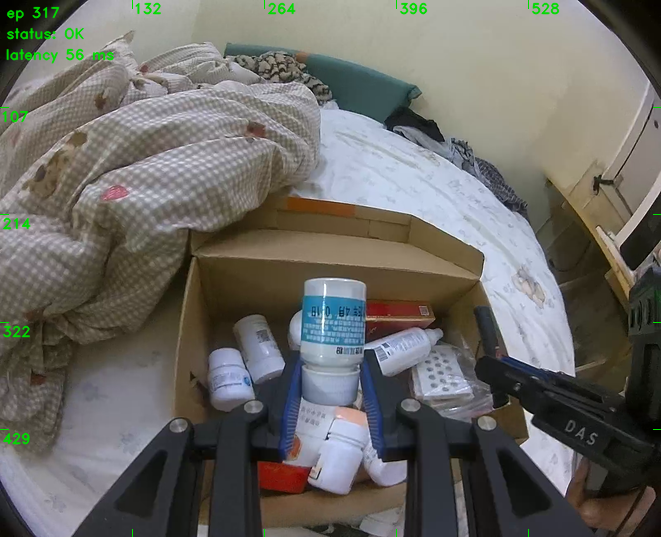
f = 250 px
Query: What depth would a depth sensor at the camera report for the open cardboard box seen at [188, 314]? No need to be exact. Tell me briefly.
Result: Maybe 15 cm.
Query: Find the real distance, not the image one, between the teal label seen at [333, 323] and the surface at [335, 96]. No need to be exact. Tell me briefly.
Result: 103 cm or so.
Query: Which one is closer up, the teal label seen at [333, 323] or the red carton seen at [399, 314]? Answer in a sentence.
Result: The teal label is nearer the lens.
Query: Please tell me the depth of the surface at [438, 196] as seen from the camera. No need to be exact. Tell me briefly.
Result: 56 cm, roughly.
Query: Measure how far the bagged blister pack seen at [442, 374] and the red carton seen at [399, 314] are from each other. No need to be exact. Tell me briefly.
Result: approx 8 cm
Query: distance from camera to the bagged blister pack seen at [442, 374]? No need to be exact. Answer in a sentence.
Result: It's roughly 23 cm from the lens.
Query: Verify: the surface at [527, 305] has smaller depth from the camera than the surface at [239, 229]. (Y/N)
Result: N
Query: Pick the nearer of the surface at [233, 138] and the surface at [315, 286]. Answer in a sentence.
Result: That's the surface at [315, 286].
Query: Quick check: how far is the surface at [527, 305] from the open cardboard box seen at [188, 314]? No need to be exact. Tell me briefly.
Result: About 55 cm, straight-line.
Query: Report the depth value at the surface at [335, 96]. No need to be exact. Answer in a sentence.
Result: The camera is 79 cm from the surface at [335, 96].
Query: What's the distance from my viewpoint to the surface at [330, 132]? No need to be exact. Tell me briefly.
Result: 63 cm.
